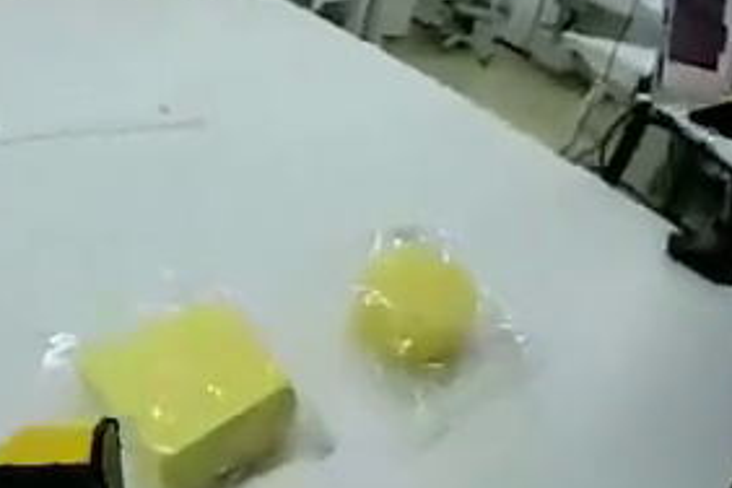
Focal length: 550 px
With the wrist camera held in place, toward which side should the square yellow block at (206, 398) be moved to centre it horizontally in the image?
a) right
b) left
a
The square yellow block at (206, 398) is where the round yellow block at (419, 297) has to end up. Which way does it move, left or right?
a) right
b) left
b
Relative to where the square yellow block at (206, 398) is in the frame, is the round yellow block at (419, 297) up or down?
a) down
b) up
b
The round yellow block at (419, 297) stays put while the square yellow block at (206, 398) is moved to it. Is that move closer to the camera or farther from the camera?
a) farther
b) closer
a
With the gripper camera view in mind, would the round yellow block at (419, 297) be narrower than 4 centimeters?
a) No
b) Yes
a
